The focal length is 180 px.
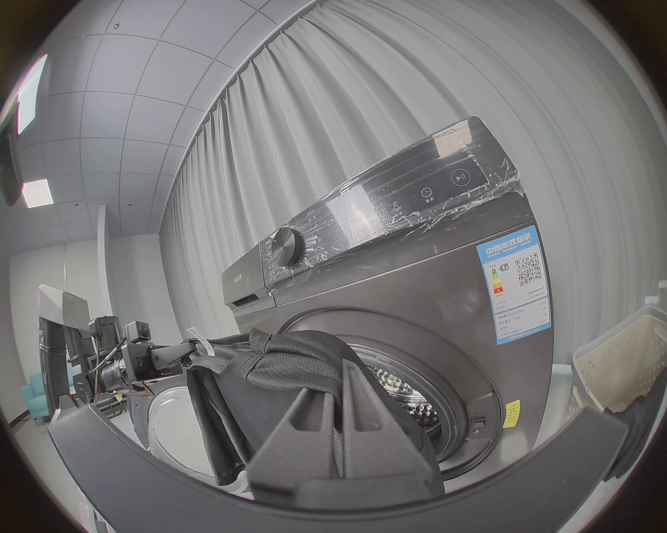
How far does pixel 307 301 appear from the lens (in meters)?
0.273

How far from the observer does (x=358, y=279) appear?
0.221m

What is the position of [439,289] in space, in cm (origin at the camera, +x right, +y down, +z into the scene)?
(11.1, 2.5, 17.4)

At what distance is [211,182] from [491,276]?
1992 millimetres

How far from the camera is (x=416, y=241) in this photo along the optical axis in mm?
178

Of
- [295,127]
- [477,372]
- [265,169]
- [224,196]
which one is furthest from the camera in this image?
[224,196]

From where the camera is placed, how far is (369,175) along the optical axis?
201 mm

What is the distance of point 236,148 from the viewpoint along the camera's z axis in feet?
3.807

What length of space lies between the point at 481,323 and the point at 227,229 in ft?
5.046

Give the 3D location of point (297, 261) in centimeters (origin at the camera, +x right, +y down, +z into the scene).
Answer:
(-5.4, -0.6, 26.2)

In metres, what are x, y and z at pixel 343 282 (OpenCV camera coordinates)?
(0.012, 0.022, 0.233)

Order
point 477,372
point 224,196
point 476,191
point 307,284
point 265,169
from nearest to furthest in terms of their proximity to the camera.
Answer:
1. point 476,191
2. point 477,372
3. point 307,284
4. point 265,169
5. point 224,196

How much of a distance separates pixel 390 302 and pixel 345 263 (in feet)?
0.239

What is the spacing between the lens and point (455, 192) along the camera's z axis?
14.5 cm

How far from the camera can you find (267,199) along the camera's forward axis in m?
1.015

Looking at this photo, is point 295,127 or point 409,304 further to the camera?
point 295,127

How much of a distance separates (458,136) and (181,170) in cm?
348.5

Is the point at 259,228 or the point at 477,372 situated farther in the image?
the point at 259,228

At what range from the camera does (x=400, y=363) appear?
0.218m

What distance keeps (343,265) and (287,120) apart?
116.9cm

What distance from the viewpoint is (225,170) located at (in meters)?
1.236

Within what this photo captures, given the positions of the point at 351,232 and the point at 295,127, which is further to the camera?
the point at 295,127

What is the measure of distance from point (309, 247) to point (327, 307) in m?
0.089
